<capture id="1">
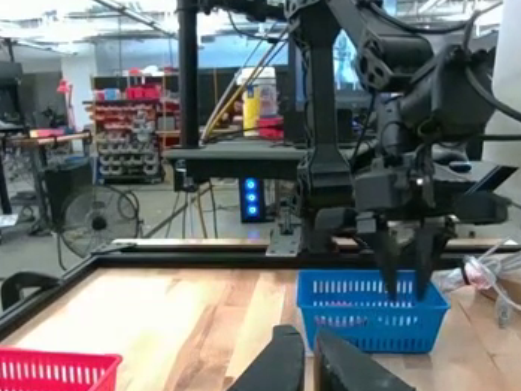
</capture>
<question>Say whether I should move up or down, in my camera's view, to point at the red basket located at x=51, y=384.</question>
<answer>down</answer>
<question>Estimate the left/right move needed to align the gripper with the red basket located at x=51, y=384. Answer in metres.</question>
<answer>left by 0.192</answer>
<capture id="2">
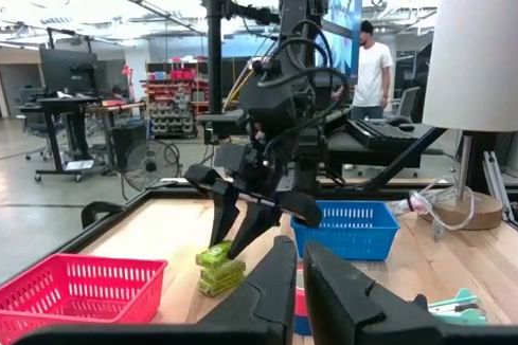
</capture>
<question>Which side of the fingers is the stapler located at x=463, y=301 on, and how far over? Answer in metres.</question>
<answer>right by 0.209</answer>
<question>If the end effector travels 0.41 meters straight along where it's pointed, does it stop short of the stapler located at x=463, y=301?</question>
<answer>no</answer>
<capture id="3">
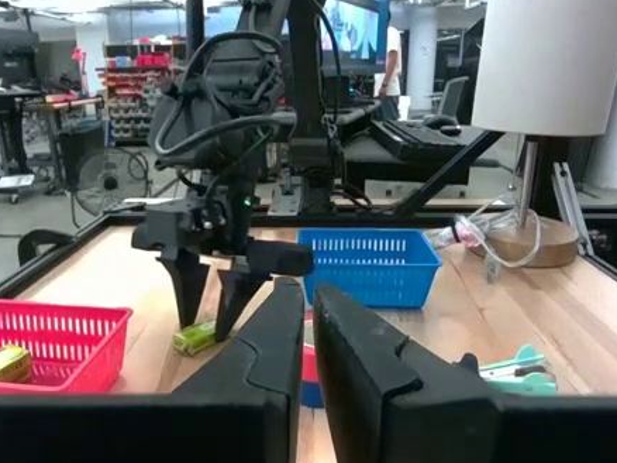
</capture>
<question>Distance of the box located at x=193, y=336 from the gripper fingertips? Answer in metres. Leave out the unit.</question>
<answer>0.351</answer>
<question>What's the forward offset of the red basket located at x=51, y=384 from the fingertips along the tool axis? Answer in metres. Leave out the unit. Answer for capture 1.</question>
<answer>0.253</answer>
